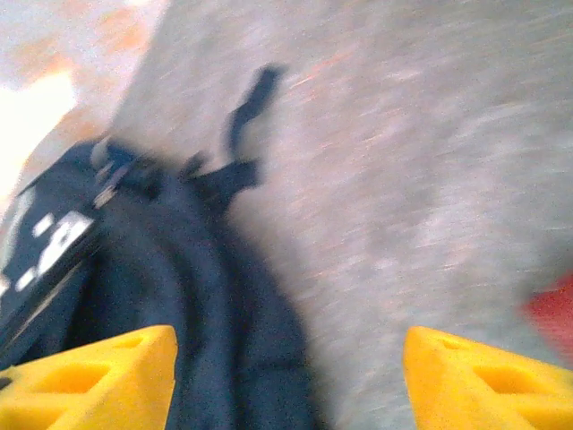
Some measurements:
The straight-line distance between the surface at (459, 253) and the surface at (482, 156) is 2.3 inches.
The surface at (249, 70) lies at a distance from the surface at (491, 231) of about 9.8 inches.
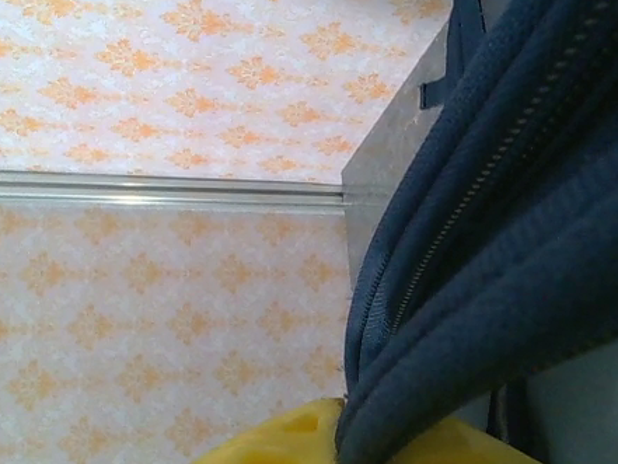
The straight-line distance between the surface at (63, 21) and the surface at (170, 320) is 16.4 inches.
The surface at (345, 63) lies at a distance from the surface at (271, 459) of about 20.9 inches.
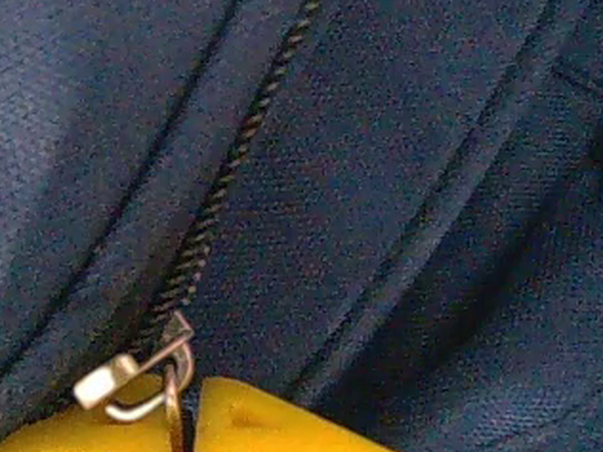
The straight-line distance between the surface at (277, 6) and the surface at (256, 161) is 1.2 inches.
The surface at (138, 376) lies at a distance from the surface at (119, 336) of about 0.2 inches.
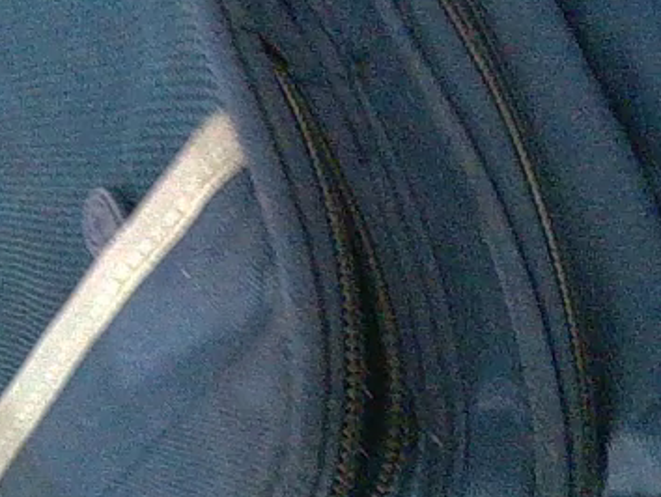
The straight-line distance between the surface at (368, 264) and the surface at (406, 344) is 0.5 inches.
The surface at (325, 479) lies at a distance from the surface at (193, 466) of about 1.0 inches.
